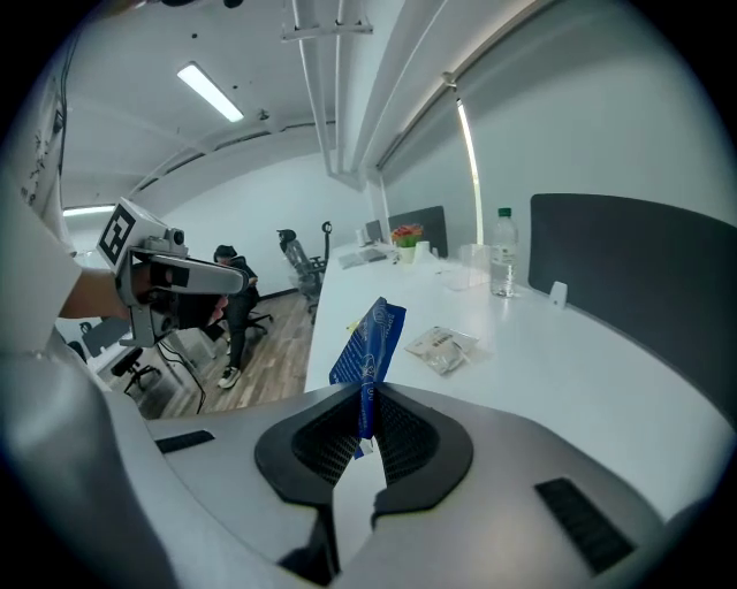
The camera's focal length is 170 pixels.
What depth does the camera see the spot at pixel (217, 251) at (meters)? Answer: 1.86
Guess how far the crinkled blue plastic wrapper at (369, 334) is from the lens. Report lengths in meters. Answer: 0.12
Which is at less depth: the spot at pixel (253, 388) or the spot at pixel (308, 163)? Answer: spot at pixel (253, 388)
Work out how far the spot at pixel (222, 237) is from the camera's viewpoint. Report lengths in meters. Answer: 2.72
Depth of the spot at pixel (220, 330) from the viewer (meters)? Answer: 1.66
